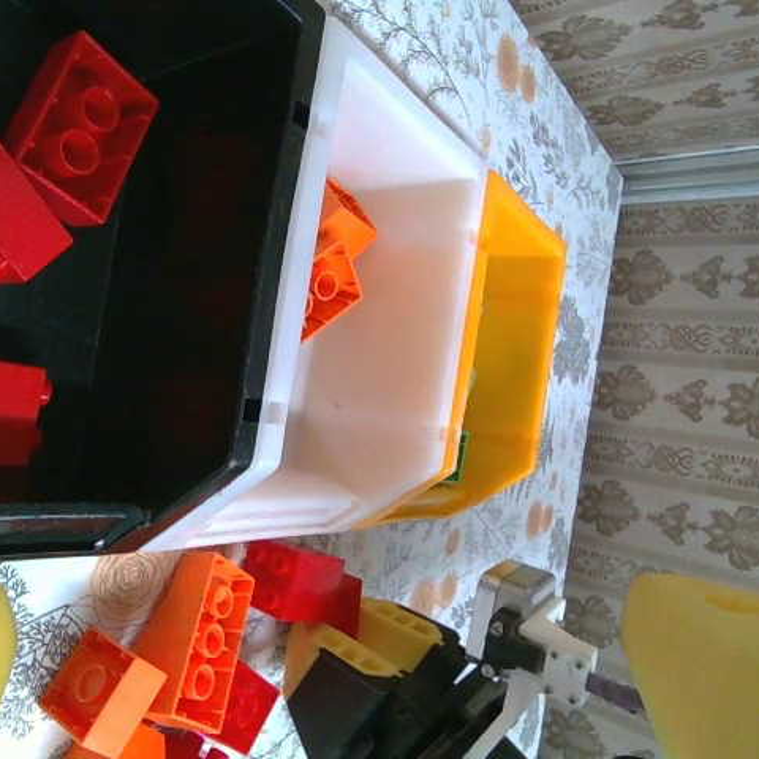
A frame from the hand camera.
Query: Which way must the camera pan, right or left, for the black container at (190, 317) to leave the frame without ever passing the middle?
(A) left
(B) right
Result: B
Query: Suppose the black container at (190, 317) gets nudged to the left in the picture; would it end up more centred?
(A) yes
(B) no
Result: B
